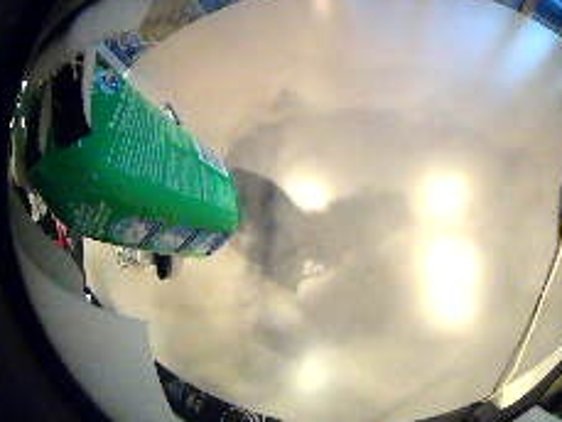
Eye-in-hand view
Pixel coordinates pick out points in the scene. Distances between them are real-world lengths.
Between pixel [388, 116] and pixel [283, 57], the distance is 21.1 cm.
In this photo, of pixel [285, 342] and pixel [283, 57], the one closer to the camera is pixel [285, 342].
The z-distance from the camera to pixel [388, 116] is 17.7 cm.
The range from the camera to pixel [413, 38] is 16.9 cm.
From the viewpoint of this photo, pixel [504, 116] is 10.6 cm away.
